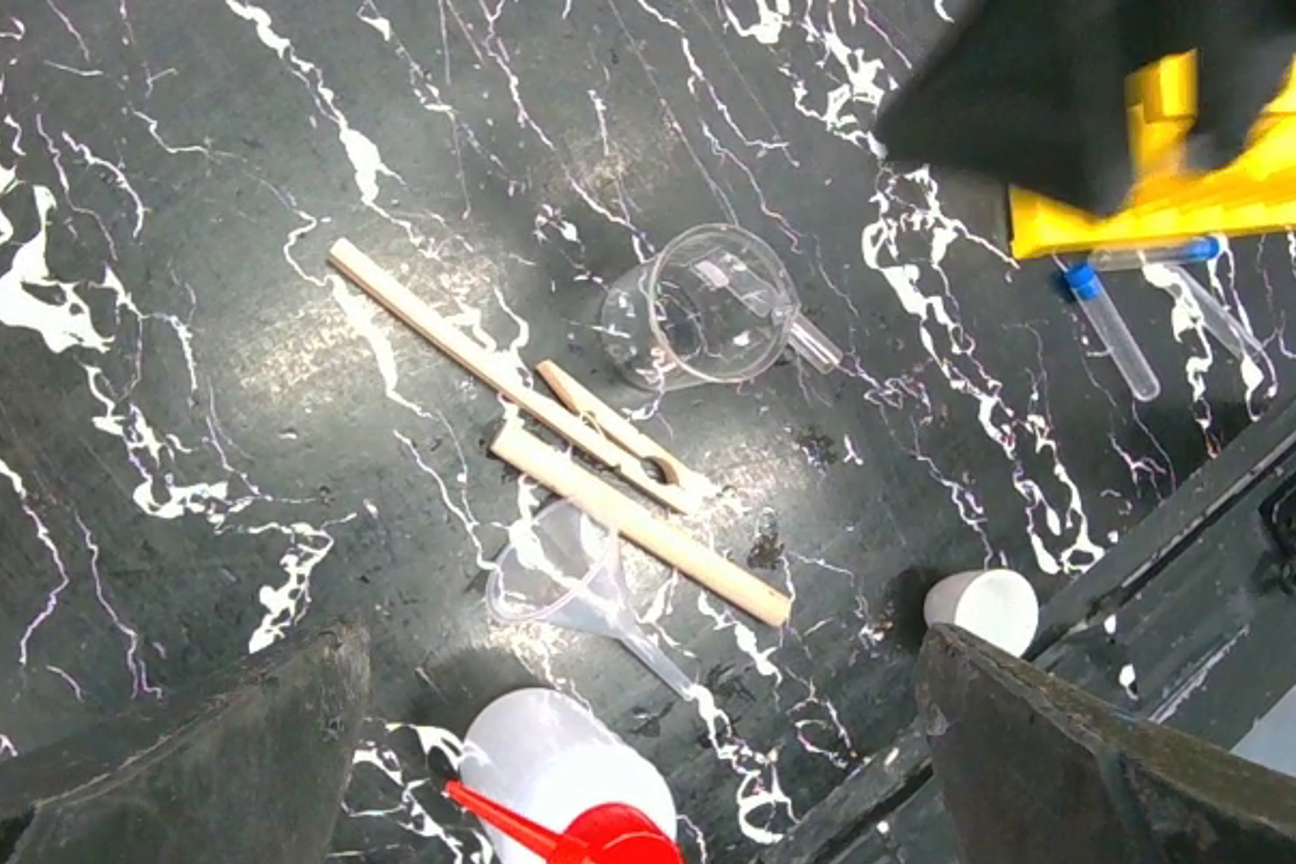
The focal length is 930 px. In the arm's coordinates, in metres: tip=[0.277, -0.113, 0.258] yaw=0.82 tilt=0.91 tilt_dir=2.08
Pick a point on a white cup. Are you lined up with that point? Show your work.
White cup: at (983, 600)
Going straight down, the gripper lands at: (429, 551)
Error right in the image ≈ 0.244 m
Error up in the image ≈ -0.025 m
Image right, in the arm's axes = (cos(yaw), sin(yaw)) = (cos(0.82), sin(0.82)) = (0.682, 0.731)
Image up, in the arm's axes = (-sin(yaw), cos(yaw)) = (-0.731, 0.682)
Move = error right × image right + error up × image up = 0.244 × (0.682, 0.731) + (-0.025) × (-0.731, 0.682) = (0.185, 0.161) m
New position = tip + move = (0.277, -0.113) + (0.185, 0.161) = (0.462, 0.048) m
Length of the move = √(0.185² + 0.161²) = 0.245 m
Lined up (within 0.02 m)? 0.245 ≥ 0.02, so no
